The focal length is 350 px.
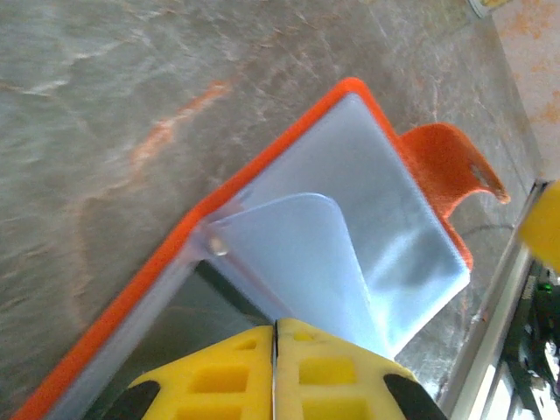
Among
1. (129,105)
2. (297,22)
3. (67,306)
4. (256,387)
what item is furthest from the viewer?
(297,22)

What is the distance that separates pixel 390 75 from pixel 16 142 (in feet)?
0.718

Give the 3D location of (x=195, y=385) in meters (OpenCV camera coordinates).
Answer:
(-0.015, 0.033, 0.064)

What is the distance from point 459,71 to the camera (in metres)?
0.336

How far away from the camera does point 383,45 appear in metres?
0.237

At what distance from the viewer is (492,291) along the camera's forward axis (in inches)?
10.78

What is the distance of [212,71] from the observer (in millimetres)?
133

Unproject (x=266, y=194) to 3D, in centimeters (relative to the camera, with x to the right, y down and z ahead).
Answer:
(-0.3, -0.5, 10.6)

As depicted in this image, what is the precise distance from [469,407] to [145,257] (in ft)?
0.726

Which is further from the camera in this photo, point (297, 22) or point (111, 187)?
point (297, 22)

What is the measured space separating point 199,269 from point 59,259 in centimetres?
3.7

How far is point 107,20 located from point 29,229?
0.070 metres

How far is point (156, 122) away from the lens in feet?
0.371

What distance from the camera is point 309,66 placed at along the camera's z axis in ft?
0.573

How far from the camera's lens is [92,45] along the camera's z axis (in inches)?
4.11

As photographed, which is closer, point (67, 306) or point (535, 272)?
point (67, 306)

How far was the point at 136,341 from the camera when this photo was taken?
9.5 cm

